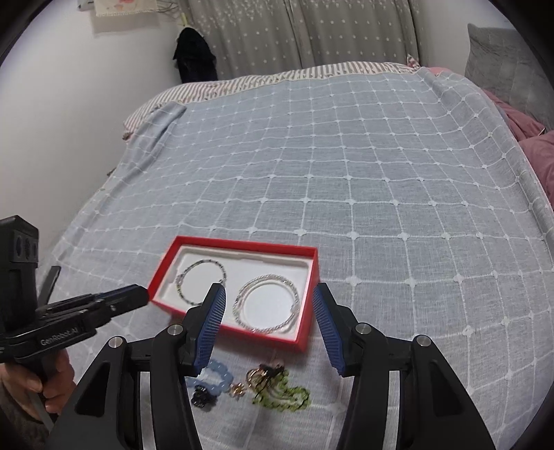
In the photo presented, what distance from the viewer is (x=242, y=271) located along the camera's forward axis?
22.6 centimetres

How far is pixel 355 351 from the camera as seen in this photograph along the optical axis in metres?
0.068

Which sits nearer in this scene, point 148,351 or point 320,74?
point 148,351

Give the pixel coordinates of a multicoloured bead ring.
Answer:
(194,268)

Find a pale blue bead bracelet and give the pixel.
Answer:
[219,369]

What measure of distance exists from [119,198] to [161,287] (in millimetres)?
522

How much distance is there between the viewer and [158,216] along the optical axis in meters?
0.414

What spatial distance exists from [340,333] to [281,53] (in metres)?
2.490

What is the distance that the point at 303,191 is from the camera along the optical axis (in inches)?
14.19

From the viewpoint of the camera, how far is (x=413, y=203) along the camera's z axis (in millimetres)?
287

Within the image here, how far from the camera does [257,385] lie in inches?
6.36

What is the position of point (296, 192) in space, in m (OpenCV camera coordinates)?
(0.043, -0.072, 0.363)

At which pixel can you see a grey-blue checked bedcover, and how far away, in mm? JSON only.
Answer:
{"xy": [346, 173], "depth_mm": 378}

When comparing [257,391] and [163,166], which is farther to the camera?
[163,166]

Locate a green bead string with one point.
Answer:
[287,395]

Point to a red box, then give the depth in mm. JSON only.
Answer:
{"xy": [242, 245], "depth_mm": 233}

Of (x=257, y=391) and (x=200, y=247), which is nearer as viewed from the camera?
(x=257, y=391)

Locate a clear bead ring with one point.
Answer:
(263, 280)

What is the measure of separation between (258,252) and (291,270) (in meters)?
0.041

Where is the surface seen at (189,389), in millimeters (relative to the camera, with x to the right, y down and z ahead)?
(-88, 169, 172)

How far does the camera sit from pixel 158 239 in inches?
14.11

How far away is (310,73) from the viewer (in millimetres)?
662

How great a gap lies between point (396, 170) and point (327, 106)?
353 mm
